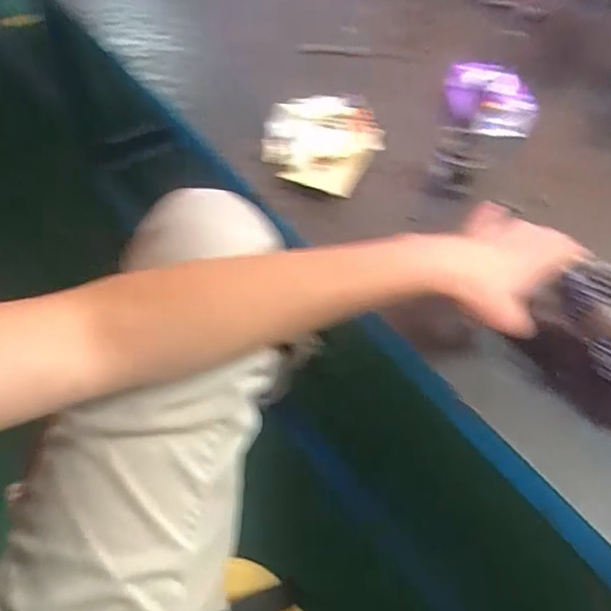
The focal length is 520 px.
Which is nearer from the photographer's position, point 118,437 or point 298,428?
point 118,437

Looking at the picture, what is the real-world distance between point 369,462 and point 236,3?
0.822 m

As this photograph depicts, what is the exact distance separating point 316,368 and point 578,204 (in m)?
0.436

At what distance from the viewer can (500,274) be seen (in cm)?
41.3

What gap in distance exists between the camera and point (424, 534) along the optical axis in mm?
760

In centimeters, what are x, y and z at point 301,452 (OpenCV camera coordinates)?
(-0.7, 23.2, 82.9)

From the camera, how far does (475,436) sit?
0.438m

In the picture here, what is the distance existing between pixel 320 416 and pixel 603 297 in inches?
18.76

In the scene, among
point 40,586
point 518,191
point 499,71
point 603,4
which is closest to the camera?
point 40,586

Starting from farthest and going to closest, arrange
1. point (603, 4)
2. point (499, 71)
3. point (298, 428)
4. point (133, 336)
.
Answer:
1. point (603, 4)
2. point (298, 428)
3. point (499, 71)
4. point (133, 336)

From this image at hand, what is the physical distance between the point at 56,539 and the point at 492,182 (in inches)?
21.50

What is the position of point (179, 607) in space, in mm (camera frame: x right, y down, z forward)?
(-100, 240, 416)

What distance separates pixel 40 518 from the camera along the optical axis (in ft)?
1.311

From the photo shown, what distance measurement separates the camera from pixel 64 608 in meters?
0.379

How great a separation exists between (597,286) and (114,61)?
0.707 meters

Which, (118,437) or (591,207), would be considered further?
(591,207)

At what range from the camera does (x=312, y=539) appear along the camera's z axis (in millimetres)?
812

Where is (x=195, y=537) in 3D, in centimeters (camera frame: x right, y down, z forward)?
(-8.7, 18.4, 41.5)

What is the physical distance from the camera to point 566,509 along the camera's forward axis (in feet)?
1.296

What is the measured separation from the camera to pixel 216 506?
43.2 centimetres

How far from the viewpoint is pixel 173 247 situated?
0.444 m

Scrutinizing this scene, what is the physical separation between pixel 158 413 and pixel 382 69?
2.316ft

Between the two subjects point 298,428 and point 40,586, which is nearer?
point 40,586
